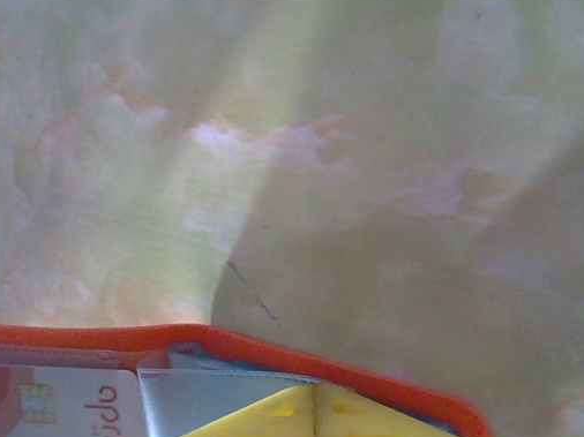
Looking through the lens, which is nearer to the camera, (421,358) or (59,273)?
(421,358)

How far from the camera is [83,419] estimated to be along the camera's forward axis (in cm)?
11.4

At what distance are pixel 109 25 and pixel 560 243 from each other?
0.382 ft

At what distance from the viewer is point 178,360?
11.0 centimetres

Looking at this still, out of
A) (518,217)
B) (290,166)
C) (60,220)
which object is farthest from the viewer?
(60,220)

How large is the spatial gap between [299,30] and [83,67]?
0.070 metres

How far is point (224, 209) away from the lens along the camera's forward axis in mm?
107

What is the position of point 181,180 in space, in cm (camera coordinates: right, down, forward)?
(-2.7, -0.9, 11.4)

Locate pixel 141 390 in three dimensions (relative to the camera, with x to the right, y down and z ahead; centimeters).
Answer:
(-3.7, 4.3, 11.1)

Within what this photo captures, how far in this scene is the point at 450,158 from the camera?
3.07 inches

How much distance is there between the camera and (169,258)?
120mm

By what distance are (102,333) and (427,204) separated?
0.086 metres

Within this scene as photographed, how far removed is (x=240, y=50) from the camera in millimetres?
98

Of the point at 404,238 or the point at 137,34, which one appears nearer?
the point at 404,238

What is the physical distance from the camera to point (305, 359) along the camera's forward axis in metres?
0.100

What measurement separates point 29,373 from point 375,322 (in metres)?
0.088

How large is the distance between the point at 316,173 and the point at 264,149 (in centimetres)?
1.4

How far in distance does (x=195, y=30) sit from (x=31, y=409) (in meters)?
0.103

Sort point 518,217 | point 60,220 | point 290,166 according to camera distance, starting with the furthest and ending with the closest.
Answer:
point 60,220 > point 290,166 > point 518,217

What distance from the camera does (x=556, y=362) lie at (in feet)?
0.240

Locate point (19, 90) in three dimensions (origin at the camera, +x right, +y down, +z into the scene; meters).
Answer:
(-0.087, -0.041, 0.146)

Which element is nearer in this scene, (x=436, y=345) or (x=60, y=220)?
(x=436, y=345)

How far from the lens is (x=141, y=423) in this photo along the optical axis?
0.369 feet
